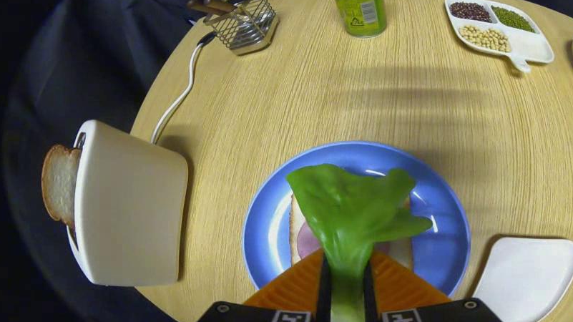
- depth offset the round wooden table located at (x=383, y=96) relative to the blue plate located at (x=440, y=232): 7.6 cm
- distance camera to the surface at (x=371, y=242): 11.7 cm
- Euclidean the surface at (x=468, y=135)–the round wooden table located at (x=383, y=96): 10.7 cm
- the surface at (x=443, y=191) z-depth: 16.0 cm
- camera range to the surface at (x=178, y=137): 37.8 cm
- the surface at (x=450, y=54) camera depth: 21.1 cm
